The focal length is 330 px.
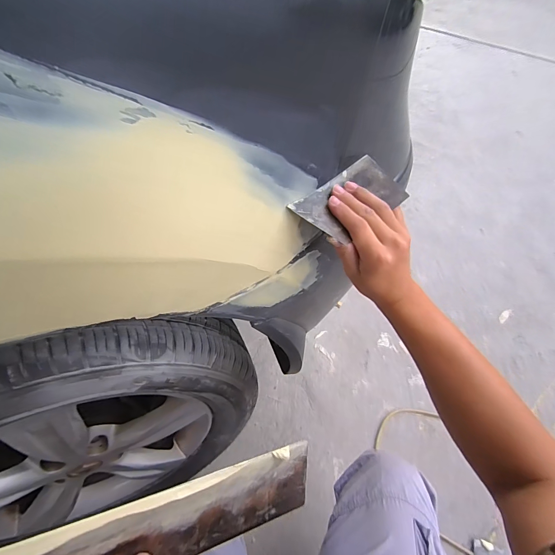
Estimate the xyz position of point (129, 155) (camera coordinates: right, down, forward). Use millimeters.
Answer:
(-106, -88, 235)

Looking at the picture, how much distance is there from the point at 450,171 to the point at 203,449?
1.729 m

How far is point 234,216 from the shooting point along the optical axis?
0.314m

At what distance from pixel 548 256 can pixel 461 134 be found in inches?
39.47

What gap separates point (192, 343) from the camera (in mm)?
488

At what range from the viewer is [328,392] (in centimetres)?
97.8

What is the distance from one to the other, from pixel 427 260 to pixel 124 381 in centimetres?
121.2

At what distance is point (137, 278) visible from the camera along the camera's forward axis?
287 mm

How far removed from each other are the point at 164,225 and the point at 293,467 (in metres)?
0.267

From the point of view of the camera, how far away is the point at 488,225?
1.409m

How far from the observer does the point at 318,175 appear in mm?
374

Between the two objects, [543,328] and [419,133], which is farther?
[419,133]

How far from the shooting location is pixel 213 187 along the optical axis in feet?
0.945

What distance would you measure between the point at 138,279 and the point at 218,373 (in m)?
0.295

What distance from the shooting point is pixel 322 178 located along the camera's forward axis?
0.381 m

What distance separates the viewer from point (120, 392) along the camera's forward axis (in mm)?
444

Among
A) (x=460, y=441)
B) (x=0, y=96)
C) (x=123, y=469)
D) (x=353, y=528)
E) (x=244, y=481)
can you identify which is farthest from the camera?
(x=123, y=469)

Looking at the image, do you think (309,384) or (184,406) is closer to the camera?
(184,406)

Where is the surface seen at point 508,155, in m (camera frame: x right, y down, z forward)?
(1.253, -0.661, 1.774)

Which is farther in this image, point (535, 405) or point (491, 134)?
point (491, 134)

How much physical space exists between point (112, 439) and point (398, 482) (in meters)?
0.517

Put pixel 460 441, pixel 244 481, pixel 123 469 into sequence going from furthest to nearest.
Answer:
pixel 123 469, pixel 460 441, pixel 244 481

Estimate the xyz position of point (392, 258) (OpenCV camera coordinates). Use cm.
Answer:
(12.2, -2.0, 34.7)
